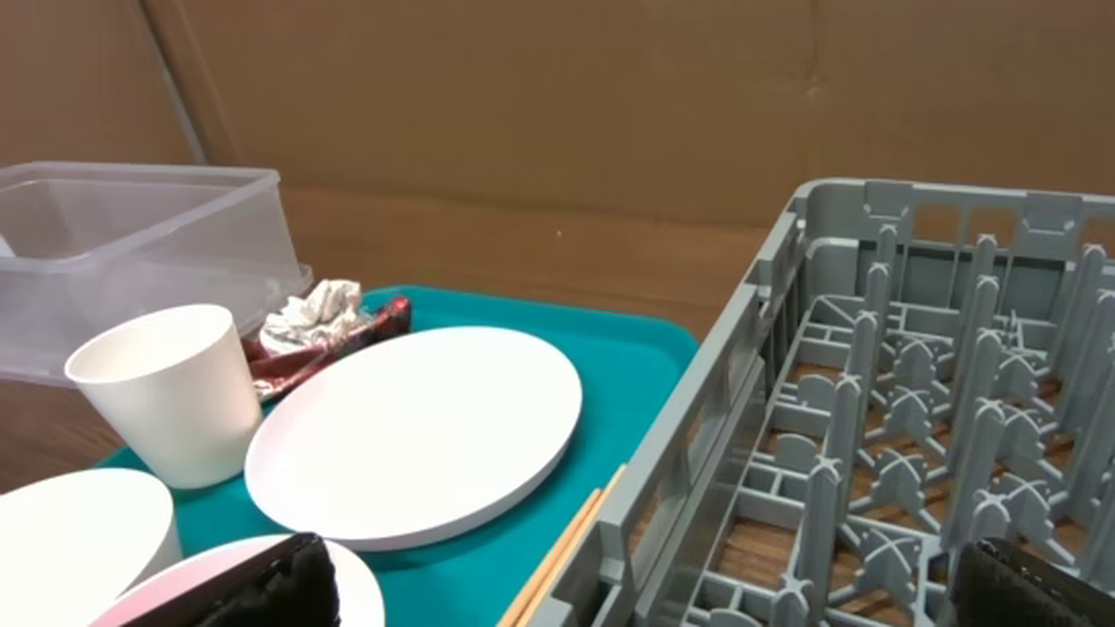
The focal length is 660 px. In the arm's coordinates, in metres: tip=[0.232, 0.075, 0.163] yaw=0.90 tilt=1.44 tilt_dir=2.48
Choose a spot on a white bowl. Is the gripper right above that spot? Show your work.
White bowl: at (88, 524)
Spot straight below the gripper: below the picture
Gap right in the picture ≈ -0.275 m
Gap up in the picture ≈ 0.153 m
Picture right, in the arm's axes = (cos(yaw), sin(yaw)) = (cos(0.90), sin(0.90)) = (0.622, 0.783)
Picture up, in the arm's axes = (-sin(yaw), cos(yaw)) = (-0.783, 0.622)
Move = gap right × picture right + gap up × picture up = -0.275 × (0.622, 0.783) + 0.153 × (-0.783, 0.622) = (-0.291, -0.120) m
Goal = tip + move = (0.232, 0.075) + (-0.291, -0.120) = (-0.059, -0.045) m
Length of the move = √((-0.291)² + (-0.120)²) = 0.315 m
Lined up (within 0.02 m)? 0.315 ≥ 0.02, so no
